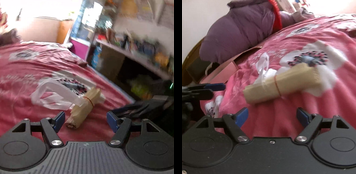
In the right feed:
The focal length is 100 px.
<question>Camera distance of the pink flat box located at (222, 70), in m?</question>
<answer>The pink flat box located at (222, 70) sits about 0.472 m away.</answer>
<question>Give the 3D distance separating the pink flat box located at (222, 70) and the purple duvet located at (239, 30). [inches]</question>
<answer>Somewhere around 17.8 in.</answer>
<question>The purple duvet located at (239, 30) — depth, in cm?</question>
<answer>Depth: 71.2 cm.</answer>
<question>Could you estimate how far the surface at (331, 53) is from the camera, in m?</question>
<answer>It's 0.209 m away.</answer>
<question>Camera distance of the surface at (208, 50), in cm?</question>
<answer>Maybe 66.7 cm.</answer>
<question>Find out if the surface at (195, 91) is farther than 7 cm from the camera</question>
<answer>yes</answer>
